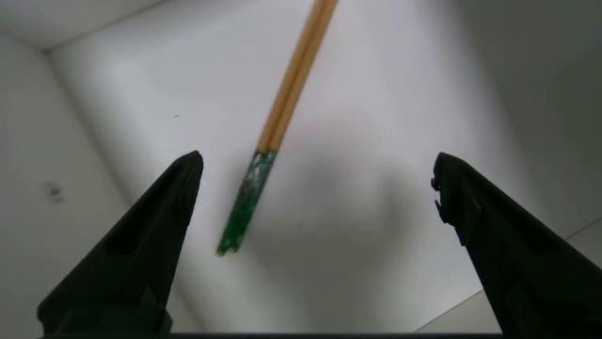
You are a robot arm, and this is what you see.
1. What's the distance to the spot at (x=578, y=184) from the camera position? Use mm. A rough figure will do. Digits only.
257
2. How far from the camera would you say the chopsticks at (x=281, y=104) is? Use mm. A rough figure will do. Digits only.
218
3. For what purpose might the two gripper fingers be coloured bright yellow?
The fingers are black, not yellow.
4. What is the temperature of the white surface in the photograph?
The photograph cannot show this.
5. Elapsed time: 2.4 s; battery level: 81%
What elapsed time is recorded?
The recorded elapsed time is 2.4 s.
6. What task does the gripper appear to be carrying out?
The gripper appears to be positioned to pick up or put down a pair of chopsticks.
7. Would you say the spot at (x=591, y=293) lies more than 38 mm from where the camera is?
yes
